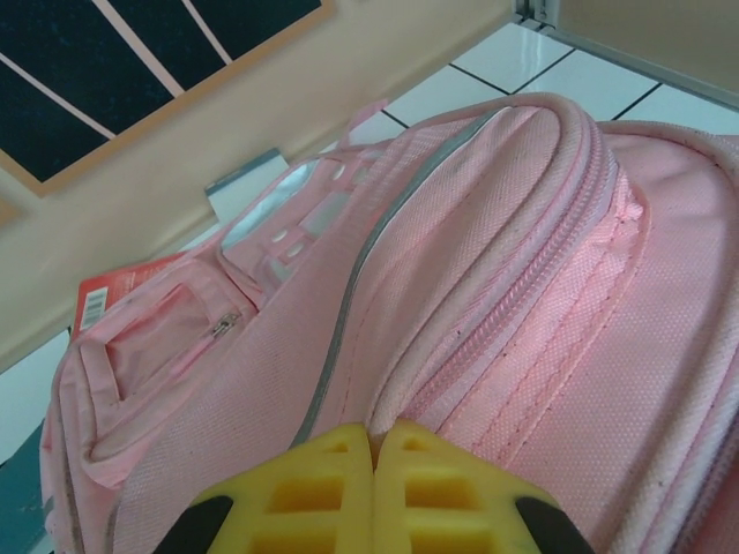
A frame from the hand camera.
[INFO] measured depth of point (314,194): 342 millimetres
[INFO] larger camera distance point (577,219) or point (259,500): point (577,219)
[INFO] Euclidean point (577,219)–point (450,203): 33 millimetres
